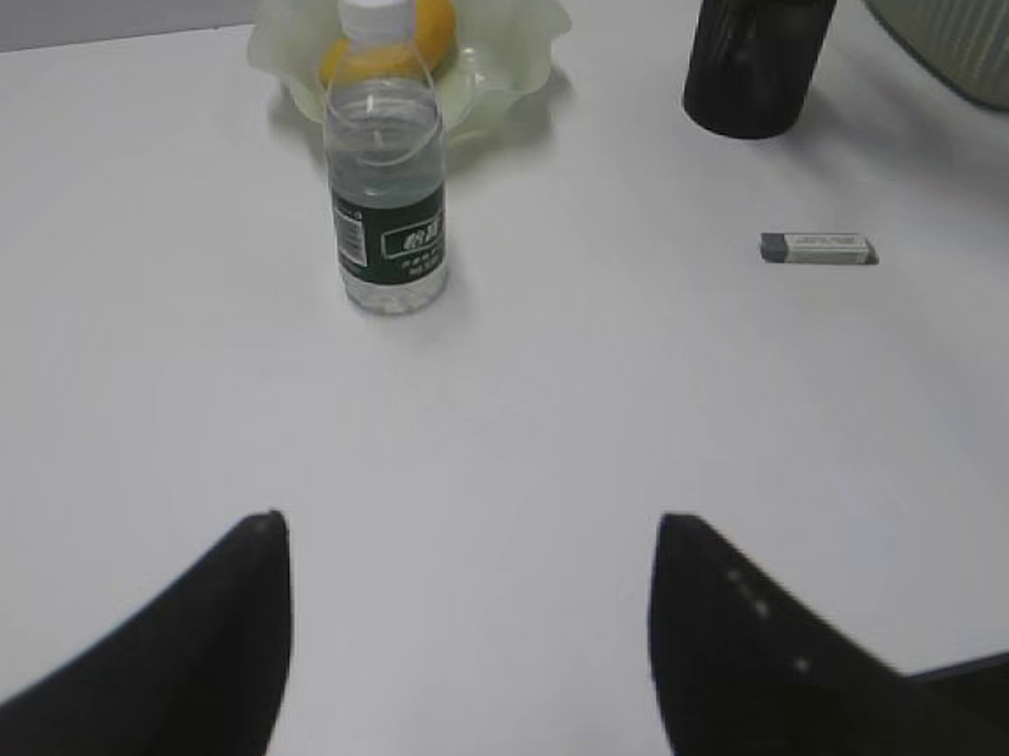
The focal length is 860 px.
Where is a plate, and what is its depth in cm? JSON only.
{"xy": [525, 23], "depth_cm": 59.6}
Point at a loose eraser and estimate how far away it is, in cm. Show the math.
Location: (818, 248)
Opposite edges: (760, 247), (874, 250)
Apparent size = √((874 − 760)² + (250 − 247)²) = 114 px
Real size ≈ 6.2 cm
Depth = focal length × real size ÷ apparent size = 860 × 6.2 ÷ 114 = 46.8 cm
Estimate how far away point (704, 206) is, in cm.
53.2
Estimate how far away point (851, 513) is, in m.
0.392
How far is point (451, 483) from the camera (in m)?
0.404
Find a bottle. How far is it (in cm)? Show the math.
Location: (386, 165)
Opposite edges: (323, 143), (442, 141)
Apparent size = √((442 − 323)² + (143 − 141)²) = 119 px
Real size ≈ 5.6 cm
Depth = focal length × real size ÷ apparent size = 860 × 5.6 ÷ 119 = 40.5 cm
